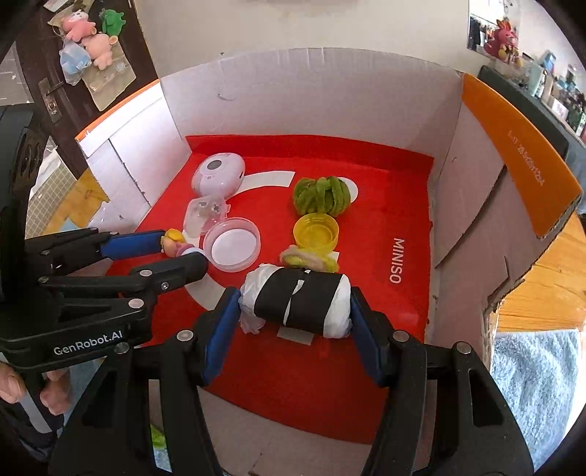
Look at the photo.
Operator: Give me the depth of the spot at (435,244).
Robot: 0.138 m.
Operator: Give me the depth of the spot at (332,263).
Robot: 0.130 m.
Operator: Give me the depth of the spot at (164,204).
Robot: 0.204 m.
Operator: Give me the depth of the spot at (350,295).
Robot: 0.106 m.
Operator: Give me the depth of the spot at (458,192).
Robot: 0.116 m.
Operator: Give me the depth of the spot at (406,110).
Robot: 0.133 m.
